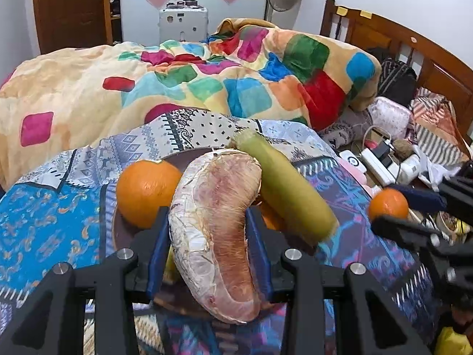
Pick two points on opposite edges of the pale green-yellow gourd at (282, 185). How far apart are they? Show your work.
Physical size ≈ 3.6 cm
Opposite edges: (264, 200), (299, 172)
Size in pixels = √((299 − 264)² + (200 − 172)²) = 45 px
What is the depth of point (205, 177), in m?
0.120
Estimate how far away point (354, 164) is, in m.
0.562
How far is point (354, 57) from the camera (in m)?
0.479
